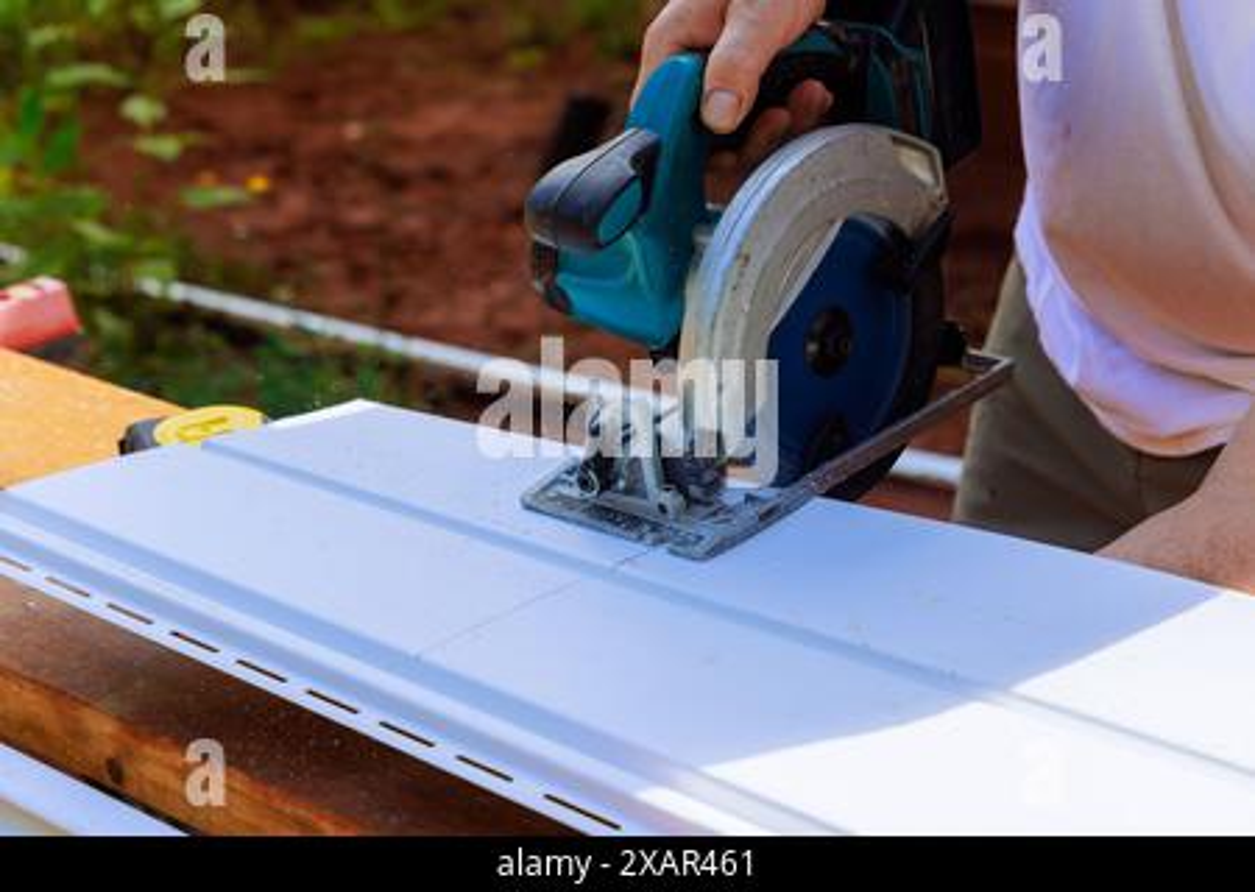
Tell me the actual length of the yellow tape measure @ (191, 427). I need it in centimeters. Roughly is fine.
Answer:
Roughly 8 centimeters at its longest.
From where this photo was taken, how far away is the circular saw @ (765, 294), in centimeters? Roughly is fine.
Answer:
Around 117 centimeters.
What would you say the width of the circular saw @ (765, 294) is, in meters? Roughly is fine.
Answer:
0.22 meters
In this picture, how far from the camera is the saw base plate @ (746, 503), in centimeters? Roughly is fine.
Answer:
I'd estimate 120 centimeters.
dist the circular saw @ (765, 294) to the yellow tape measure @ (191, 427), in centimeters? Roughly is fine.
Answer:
~34 centimeters
